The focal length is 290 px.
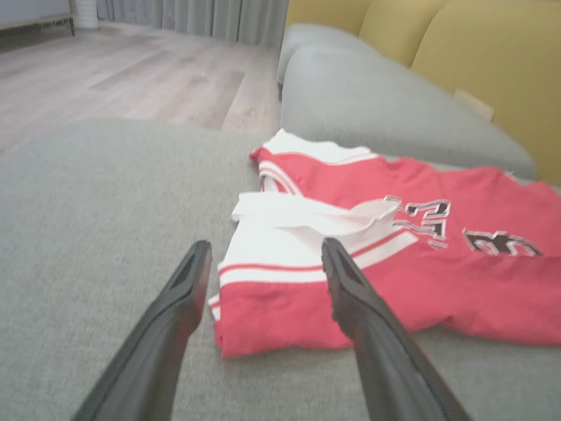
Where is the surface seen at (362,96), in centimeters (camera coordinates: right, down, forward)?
(19.6, -27.4, 70.9)

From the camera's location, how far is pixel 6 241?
0.183 meters

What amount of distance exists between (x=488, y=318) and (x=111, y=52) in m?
2.622

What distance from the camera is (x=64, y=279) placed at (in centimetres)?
16.7

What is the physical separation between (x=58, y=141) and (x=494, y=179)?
520 millimetres

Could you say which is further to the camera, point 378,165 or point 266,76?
point 266,76

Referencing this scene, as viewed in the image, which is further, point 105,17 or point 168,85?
point 105,17

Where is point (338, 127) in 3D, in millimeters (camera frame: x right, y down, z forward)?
(120, -172, 610)

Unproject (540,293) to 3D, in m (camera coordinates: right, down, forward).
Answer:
(0.196, 0.063, 0.215)

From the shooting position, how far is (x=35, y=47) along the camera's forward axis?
1838 millimetres

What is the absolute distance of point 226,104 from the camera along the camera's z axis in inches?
61.66

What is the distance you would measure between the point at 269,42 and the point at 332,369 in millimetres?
3771

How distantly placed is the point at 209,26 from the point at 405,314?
3.801 meters

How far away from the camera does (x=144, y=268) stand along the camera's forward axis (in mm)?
183

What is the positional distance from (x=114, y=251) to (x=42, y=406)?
9.6cm

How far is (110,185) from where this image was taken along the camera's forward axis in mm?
250

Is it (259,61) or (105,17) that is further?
(105,17)

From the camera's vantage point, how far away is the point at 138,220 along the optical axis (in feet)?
0.711

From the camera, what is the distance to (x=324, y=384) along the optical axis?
149 mm

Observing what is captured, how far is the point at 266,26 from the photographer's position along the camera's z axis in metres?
3.246

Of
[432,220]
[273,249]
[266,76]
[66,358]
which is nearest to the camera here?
[66,358]

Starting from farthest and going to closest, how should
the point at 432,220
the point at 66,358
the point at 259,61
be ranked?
the point at 259,61
the point at 432,220
the point at 66,358

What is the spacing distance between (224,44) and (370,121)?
2.947 meters
